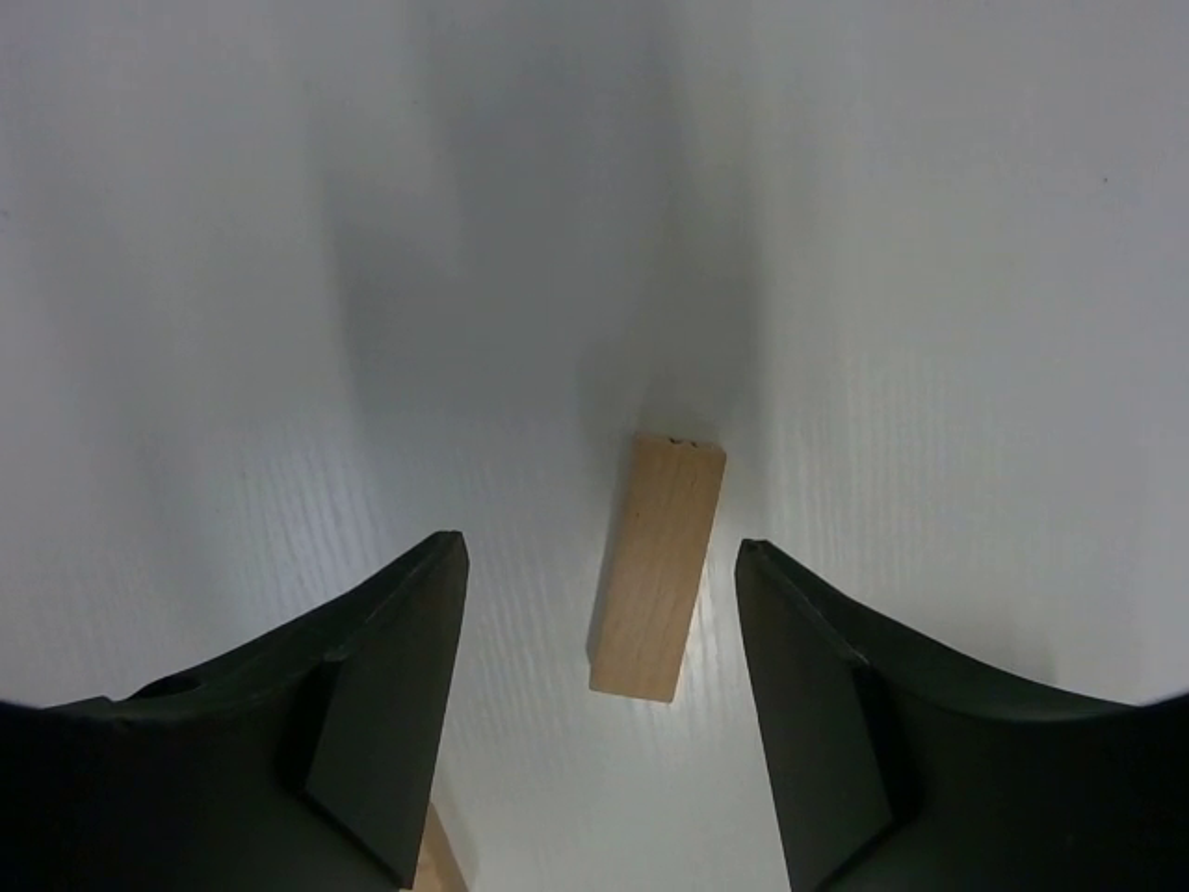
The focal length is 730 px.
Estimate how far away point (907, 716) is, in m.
0.068
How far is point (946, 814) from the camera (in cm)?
6.1
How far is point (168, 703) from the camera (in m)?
0.068
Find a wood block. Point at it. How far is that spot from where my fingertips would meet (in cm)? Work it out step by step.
Where the fingertips would meet: at (594, 561), depth ≈ 14.9 cm
Wood block: at (675, 482), depth ≈ 19.8 cm
Forward = object depth − fingertip depth = 19.8 − 14.9 = 4.9 cm
Right of the fingertips ≈ 2.1 cm
Down from the fingertips ≈ -1.4 cm
Distance = √(forward² + right² + down²) = √(4.9² + 2.1² + (-1.4)²) = 5.5 cm
